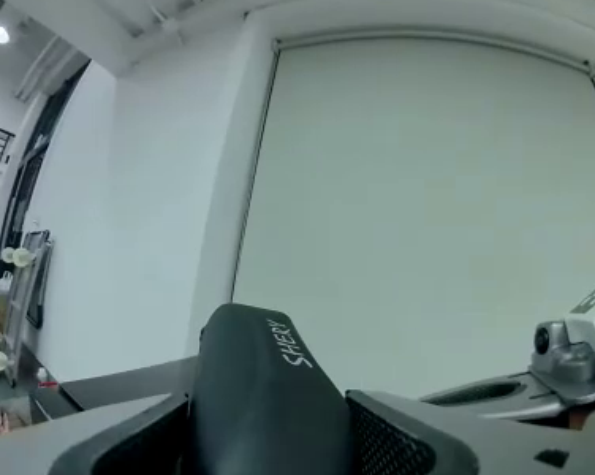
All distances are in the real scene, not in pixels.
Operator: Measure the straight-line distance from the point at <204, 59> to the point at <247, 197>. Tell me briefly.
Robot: Just about 0.856 m.
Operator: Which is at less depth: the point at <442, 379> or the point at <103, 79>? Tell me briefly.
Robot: Closer: the point at <442, 379>
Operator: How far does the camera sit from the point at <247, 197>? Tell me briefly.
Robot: About 1.028 m.
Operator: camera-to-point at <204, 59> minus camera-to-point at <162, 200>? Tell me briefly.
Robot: 0.220 m behind.
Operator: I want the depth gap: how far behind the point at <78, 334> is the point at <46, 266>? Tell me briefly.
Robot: by 0.251 m
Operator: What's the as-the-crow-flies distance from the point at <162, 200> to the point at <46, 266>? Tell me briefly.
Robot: Approximately 1.309 m.
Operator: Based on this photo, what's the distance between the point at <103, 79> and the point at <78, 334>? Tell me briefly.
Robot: approx 2.195 m
